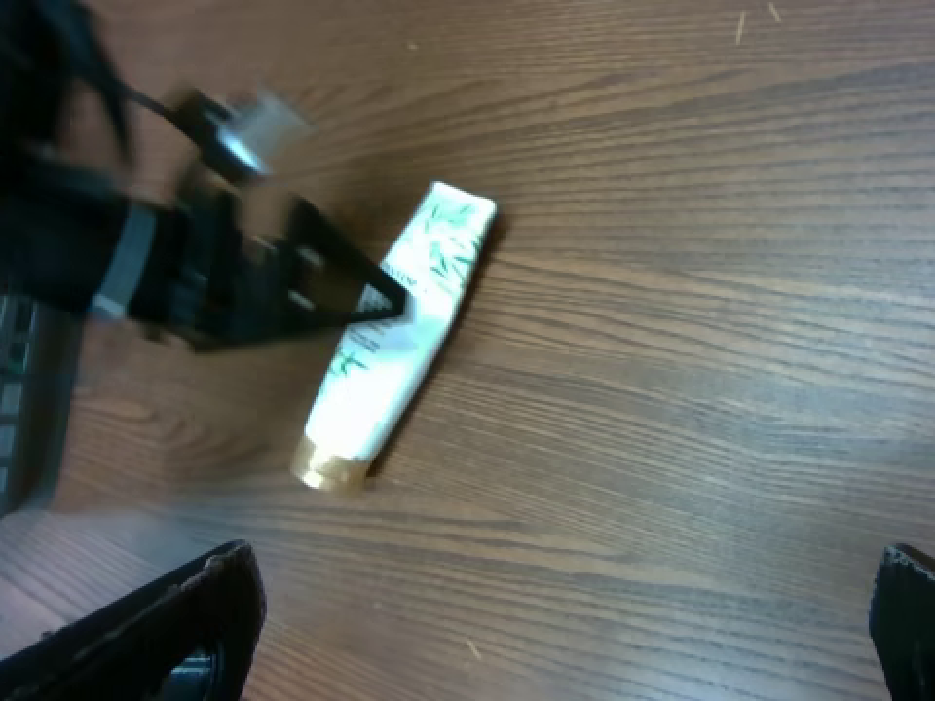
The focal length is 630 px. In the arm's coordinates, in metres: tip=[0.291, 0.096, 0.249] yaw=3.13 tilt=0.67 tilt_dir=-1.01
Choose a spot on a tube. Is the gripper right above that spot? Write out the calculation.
Tube: pixel (388, 349)
Where the gripper would land: (757, 468)
Offset right in the picture ≈ -0.219 m
Offset up in the picture ≈ 0.068 m
Picture right, in the arm's axes = (cos(yaw), sin(yaw)) = (cos(3.13), sin(3.13)) = (-1.000, 0.012)
Picture up, in the arm's axes = (-sin(yaw), cos(yaw)) = (-0.012, -1.000)
Move = offset right · picture right + offset up · picture up = -0.219 · (-1.000, 0.012) + 0.068 · (-0.012, -1.000) = (0.218, -0.071) m
Target = tip + move = (0.291, 0.096) + (0.218, -0.071) = (0.509, 0.025) m
Distance to move = √(0.218² + (-0.071)²) = 0.229 m
Lined up (within 0.02 m)? 0.229 ≥ 0.02, so no
